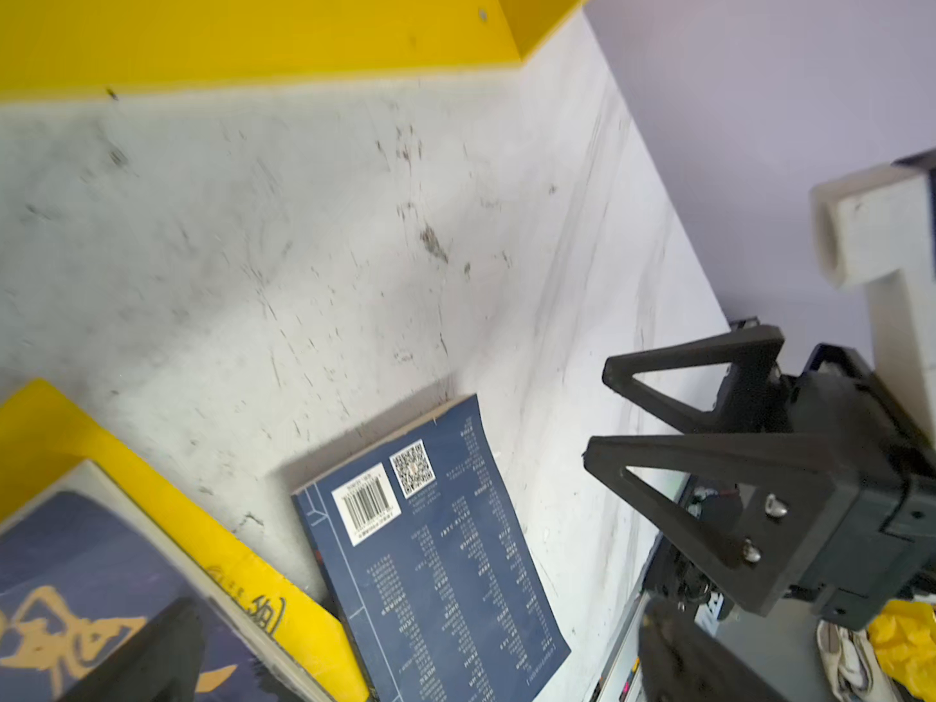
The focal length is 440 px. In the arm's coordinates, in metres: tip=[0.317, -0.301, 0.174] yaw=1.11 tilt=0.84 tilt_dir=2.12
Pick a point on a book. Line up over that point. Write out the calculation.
Book: at (408, 517)
Spot straight below the gripper: (265, 542)
Error right in the image ~ 0.076 m
Error up in the image ~ 0.010 m
Image right, in the arm's axes = (cos(yaw), sin(yaw)) = (cos(1.11), sin(1.11)) = (0.445, 0.896)
Image up, in the arm's axes = (-sin(yaw), cos(yaw)) = (-0.896, 0.445)
Move = error right * image right + error up * image up = 0.076 * (0.445, 0.896) + 0.010 * (-0.896, 0.445) = (0.025, 0.073) m
New position = tip + move = (0.317, -0.301) + (0.025, 0.073) = (0.342, -0.228) m
Distance to move = sqrt(0.025**2 + 0.073**2) = 0.077 m
Lined up before the move (within 0.02 m)? 0.077 >= 0.02, so no
